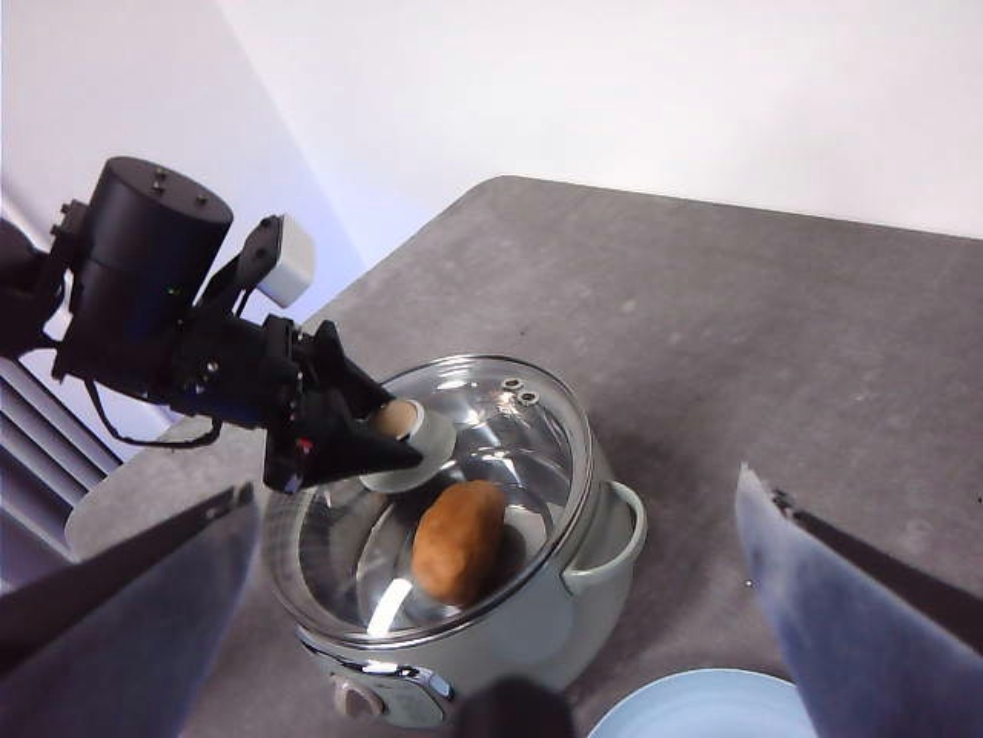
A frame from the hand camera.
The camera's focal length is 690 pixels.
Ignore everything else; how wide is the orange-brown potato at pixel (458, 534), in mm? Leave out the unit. 59
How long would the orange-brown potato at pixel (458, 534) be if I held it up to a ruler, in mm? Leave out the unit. 87
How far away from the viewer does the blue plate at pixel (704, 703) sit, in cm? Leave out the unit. 43.3
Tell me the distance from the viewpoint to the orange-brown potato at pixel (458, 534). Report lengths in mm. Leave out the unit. 478
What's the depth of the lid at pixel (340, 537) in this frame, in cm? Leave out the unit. 52.1
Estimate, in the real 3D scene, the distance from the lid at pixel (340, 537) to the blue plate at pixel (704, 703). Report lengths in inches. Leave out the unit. 10.8
